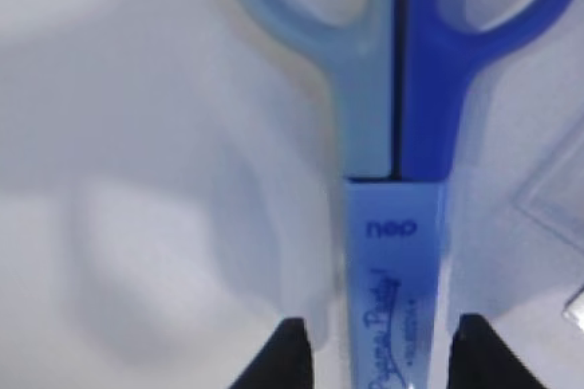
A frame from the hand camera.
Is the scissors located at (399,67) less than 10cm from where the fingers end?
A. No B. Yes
B. Yes
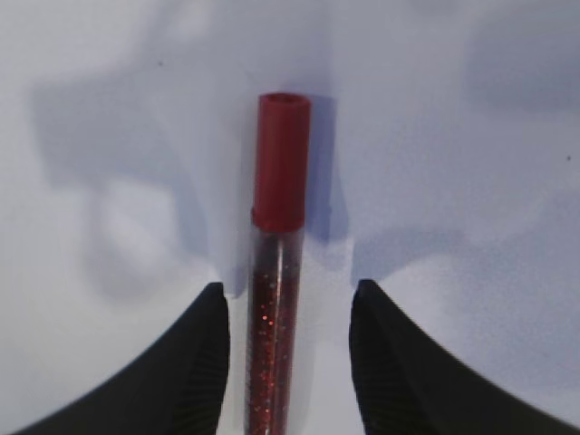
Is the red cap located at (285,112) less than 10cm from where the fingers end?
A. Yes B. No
A. Yes
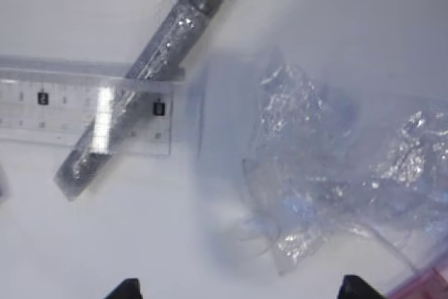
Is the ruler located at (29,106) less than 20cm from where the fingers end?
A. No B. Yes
B. Yes
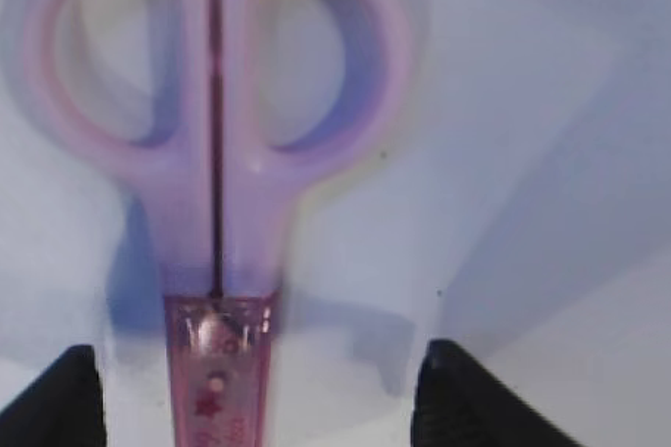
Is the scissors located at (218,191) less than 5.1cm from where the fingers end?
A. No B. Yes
B. Yes
